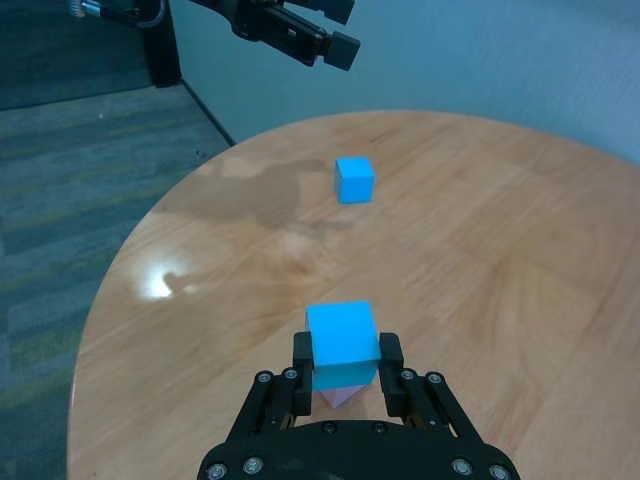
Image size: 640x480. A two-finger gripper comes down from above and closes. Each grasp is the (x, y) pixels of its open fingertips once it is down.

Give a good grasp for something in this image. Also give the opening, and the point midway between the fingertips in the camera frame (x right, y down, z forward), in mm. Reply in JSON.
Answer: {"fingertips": [[324, 188], [378, 186]], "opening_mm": 53, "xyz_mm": [31, -52, 376]}

